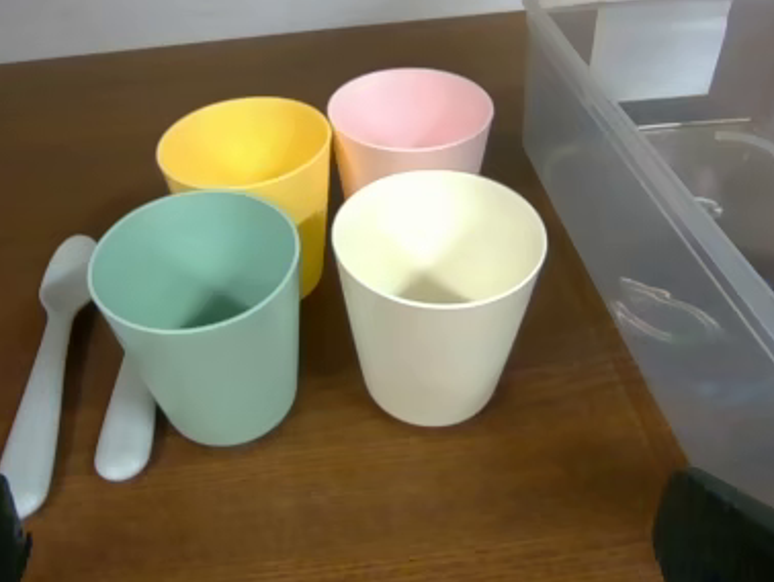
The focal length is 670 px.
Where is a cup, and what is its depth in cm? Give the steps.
Location: (437, 236)
Endpoints: (378, 402), (465, 172)
Span in the image = sqrt((465 - 378)**2 + (402 - 172)**2) = 246 px
Actual span ~ 9.8 cm
Depth = focal length * actual span / span in the image = 670 * 9.8 / 246 = 26.7 cm
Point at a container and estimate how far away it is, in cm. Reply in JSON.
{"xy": [764, 99], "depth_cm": 41.9}
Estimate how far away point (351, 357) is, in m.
0.307
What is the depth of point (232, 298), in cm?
29.6
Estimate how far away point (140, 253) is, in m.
0.258
